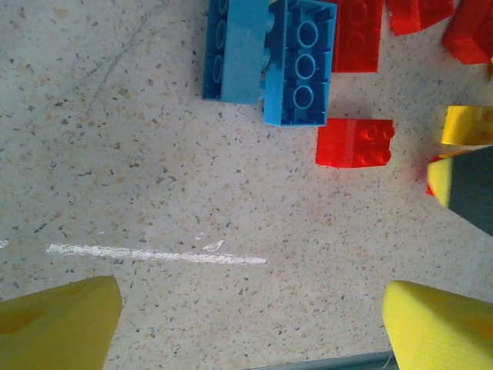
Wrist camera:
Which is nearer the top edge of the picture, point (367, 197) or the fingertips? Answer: Point (367, 197).
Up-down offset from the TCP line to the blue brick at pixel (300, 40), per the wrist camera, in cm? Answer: up: 6.9
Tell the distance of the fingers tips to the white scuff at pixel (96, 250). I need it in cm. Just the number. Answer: 10.9
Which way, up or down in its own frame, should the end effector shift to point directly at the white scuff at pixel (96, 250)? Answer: down
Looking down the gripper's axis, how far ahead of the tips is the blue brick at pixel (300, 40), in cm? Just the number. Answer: 10.9
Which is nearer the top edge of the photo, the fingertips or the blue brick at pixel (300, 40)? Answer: The blue brick at pixel (300, 40).
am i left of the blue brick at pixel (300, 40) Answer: Yes.
